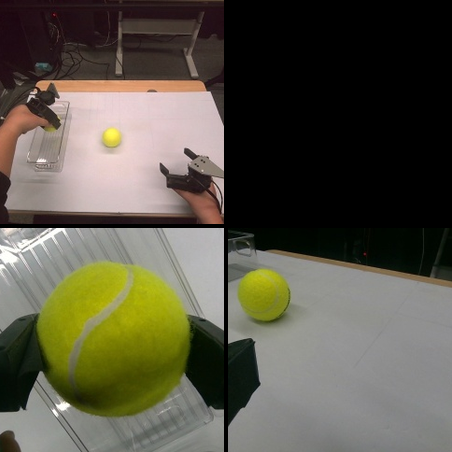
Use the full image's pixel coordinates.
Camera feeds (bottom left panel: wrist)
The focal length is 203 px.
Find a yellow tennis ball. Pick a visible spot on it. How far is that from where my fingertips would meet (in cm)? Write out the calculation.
Where the fingertips would meet: at (108, 331), depth ≈ 10.8 cm
Yellow tennis ball: at (114, 337), depth ≈ 6.0 cm
Ahead = object depth - fingertip depth = 6.0 - 10.8 = -4.8 cm
Right of the fingertips ≈ 0.0 cm
Down from the fingertips ≈ 0.4 cm
Straight-line distance = sqrt(ahead^2 + right^2 + down^2) = sqrt((-4.8)^2 + 0.0^2 + 0.4^2) = 4.8 cm
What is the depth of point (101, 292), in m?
0.064
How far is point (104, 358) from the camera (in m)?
0.061
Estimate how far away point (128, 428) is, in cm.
20.3
